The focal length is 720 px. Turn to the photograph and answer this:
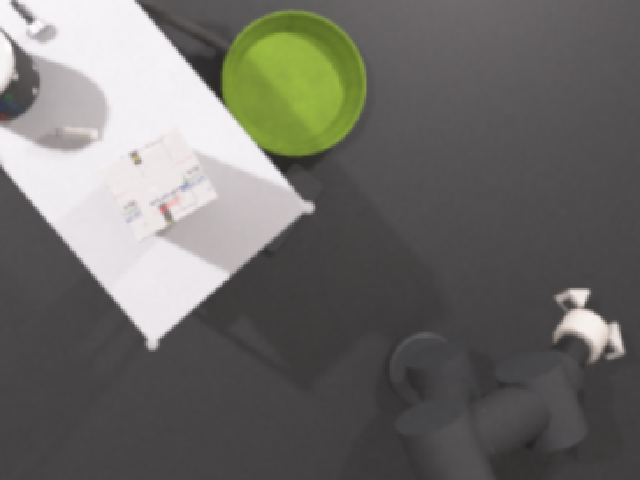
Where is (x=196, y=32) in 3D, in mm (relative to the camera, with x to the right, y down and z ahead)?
(-199, -333, 1116)

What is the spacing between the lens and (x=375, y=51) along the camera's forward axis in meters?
1.239

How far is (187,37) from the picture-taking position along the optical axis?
1167mm

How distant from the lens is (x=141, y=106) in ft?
2.428

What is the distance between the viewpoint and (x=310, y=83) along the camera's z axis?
1214 mm

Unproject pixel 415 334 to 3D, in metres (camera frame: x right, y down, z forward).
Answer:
(0.153, 0.151, 1.255)

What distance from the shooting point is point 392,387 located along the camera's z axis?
49.44 inches

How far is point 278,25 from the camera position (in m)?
1.179

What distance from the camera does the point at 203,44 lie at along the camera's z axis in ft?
3.852

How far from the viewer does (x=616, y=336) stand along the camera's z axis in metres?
1.233

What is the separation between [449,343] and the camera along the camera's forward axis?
3.912 feet

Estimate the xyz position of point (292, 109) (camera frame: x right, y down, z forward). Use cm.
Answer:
(-4.7, -22.2, 121.1)
